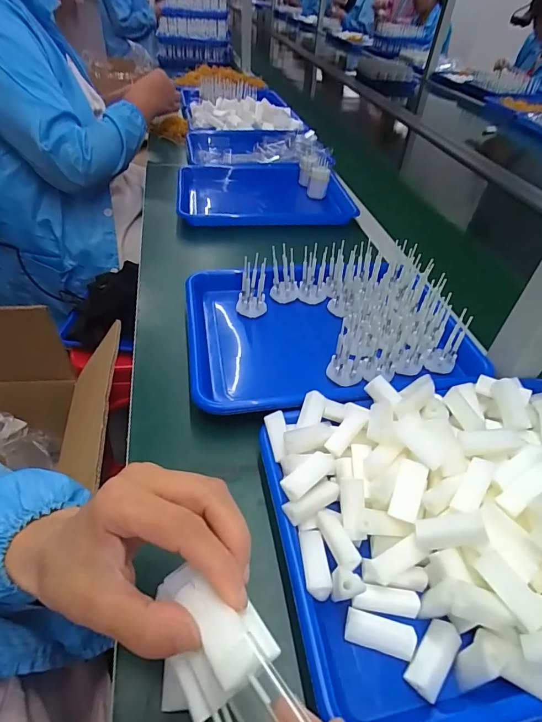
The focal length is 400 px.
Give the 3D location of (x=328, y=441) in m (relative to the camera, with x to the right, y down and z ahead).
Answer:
(0.050, 0.071, 0.353)

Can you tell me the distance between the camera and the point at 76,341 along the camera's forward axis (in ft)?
2.73

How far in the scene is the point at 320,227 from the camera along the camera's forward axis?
75.7cm

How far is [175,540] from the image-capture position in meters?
0.18

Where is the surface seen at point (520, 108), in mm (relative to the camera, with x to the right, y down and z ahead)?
(961, -972, 1554)

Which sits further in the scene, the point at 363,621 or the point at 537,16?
the point at 537,16

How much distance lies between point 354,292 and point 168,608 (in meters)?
0.45

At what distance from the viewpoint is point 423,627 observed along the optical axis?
287 mm

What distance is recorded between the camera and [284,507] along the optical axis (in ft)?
1.03

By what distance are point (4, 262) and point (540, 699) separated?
1236 millimetres

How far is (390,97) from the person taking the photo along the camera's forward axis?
6.094ft

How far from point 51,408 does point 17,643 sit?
53.6cm

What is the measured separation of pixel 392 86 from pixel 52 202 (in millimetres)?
1660

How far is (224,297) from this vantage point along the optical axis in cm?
56.7

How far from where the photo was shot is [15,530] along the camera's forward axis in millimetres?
240

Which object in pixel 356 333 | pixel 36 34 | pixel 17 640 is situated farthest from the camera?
pixel 36 34

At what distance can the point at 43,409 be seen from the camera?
0.72 meters

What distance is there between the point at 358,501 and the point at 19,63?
989 millimetres

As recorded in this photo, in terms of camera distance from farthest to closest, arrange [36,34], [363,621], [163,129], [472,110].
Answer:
[472,110] → [163,129] → [36,34] → [363,621]

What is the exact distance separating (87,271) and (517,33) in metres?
2.27

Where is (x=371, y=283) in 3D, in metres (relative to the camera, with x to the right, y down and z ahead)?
(0.139, -0.107, 0.557)

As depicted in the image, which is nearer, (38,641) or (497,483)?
(38,641)

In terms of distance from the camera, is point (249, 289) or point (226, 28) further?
point (226, 28)
